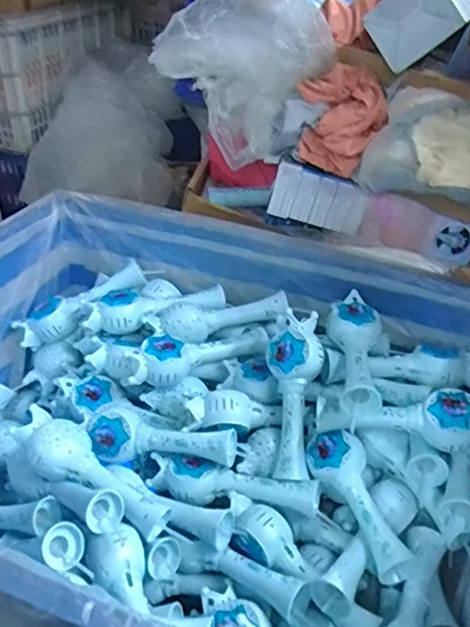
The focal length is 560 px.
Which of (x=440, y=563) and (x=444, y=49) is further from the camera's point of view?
(x=444, y=49)

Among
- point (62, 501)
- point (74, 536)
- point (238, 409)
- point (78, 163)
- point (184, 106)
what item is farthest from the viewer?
point (184, 106)

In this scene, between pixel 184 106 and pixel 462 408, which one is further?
pixel 184 106

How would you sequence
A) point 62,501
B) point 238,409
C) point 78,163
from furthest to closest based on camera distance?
point 78,163 > point 238,409 > point 62,501

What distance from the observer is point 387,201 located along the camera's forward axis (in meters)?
0.914

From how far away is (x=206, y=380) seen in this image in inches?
34.84

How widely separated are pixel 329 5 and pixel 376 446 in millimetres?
656

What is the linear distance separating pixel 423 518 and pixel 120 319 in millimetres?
518

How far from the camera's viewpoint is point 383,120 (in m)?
0.814

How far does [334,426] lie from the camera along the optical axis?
2.465 feet

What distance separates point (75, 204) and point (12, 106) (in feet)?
3.472

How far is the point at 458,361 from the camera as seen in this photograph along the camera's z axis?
80.1cm

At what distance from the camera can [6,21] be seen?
169.9 cm

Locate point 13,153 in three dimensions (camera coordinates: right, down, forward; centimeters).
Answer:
(-70.1, -50.3, 178.9)

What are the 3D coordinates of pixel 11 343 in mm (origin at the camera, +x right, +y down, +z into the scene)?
(-376, 50, 946)

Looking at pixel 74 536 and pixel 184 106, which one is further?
pixel 184 106

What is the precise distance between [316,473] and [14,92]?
63.96 inches

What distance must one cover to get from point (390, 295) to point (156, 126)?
1.067 meters

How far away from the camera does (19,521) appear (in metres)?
0.703

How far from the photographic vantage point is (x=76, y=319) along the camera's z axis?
3.087 ft

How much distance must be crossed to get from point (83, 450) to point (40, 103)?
1493mm

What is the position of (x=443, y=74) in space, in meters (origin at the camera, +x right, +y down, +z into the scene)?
(0.290, -0.331, 0.789)

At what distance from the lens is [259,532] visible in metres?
0.707
